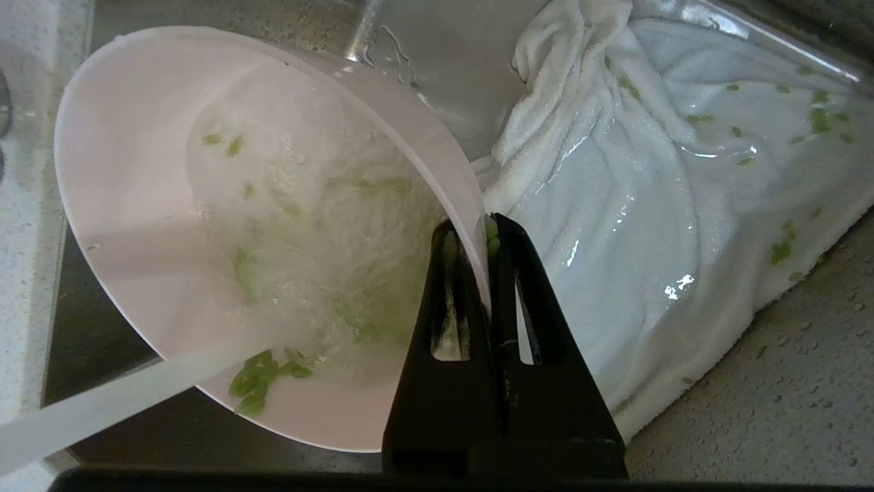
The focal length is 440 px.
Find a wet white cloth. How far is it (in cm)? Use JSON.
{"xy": [649, 204], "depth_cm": 31.1}
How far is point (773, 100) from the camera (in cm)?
27.5
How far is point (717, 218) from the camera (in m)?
0.297
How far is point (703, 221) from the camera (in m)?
0.300
